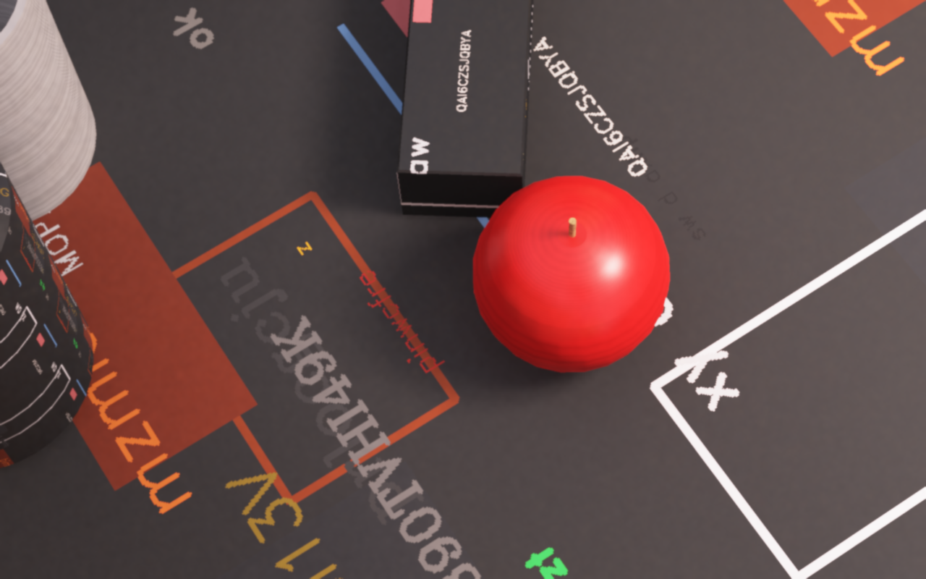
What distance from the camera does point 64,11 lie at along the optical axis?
0.79 meters

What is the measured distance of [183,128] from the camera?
767 millimetres

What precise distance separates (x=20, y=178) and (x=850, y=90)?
0.32 m

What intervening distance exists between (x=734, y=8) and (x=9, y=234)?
0.32 metres

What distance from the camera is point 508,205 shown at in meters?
0.69

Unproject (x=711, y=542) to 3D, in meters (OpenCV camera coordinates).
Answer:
(0.088, 0.090, 0.689)

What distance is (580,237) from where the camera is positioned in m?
0.67

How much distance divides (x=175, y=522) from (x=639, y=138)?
0.23m

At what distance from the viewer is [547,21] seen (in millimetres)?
781

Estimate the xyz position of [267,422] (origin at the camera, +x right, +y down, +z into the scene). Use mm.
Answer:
(-72, 49, 714)

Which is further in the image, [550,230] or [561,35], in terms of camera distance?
[561,35]

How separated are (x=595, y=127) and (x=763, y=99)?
0.221ft

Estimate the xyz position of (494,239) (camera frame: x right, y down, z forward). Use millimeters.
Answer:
(11, -17, 680)

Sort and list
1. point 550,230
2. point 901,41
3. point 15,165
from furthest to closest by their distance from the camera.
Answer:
point 901,41
point 15,165
point 550,230

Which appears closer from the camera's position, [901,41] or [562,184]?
[562,184]

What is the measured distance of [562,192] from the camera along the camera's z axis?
2.231 feet

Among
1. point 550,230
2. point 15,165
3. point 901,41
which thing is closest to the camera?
point 550,230

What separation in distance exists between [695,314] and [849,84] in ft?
0.39

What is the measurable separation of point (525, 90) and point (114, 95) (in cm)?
17.0

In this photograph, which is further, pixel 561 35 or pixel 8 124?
pixel 561 35

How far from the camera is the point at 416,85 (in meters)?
0.73

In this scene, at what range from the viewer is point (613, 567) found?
0.69 meters

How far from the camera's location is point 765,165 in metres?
0.75
